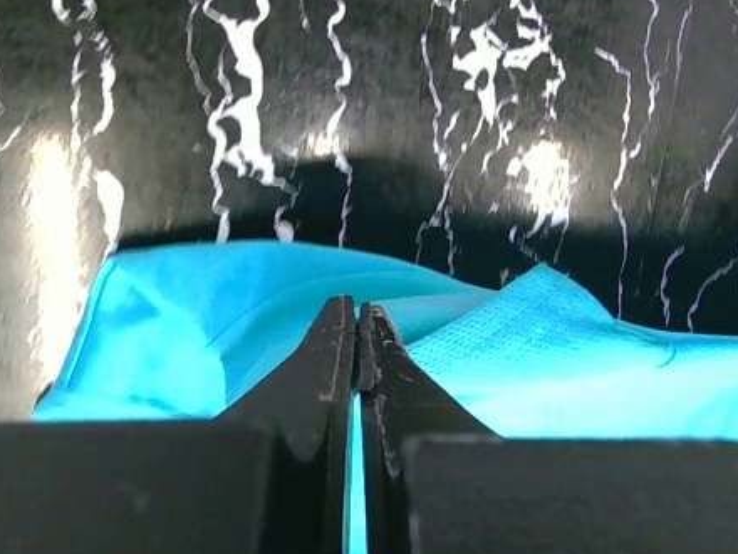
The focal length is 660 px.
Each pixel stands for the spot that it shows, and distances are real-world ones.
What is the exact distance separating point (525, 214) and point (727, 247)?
11.5 cm

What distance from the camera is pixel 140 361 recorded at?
269mm

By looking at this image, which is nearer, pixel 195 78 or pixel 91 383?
pixel 195 78

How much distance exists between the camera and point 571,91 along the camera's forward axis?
0.281 metres

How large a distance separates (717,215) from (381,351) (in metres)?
0.275

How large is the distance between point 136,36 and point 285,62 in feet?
0.183

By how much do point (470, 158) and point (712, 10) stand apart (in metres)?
0.129

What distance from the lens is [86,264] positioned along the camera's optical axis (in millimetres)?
258

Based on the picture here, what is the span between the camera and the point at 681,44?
28.6 centimetres

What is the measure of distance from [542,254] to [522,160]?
47 mm

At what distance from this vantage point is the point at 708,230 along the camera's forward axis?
1.057 ft

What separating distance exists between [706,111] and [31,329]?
312 mm

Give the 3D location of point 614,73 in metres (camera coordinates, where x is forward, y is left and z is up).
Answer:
(0.283, -0.109, 0.090)

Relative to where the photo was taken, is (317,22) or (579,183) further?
(579,183)

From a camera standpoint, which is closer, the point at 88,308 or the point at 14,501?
the point at 14,501

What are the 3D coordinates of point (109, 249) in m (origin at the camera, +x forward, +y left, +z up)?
(0.258, 0.103, 0.011)

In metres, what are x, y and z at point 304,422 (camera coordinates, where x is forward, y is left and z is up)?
(0.080, 0.008, -0.017)

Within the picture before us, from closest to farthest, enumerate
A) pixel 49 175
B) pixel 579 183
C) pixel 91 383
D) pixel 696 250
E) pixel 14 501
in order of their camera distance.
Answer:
pixel 14 501, pixel 49 175, pixel 91 383, pixel 579 183, pixel 696 250

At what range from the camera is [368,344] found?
0.371 feet

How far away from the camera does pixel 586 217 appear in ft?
0.996

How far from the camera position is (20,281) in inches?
10.03

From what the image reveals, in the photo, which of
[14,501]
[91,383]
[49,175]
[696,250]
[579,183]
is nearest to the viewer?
[14,501]

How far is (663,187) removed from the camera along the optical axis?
12.11 inches
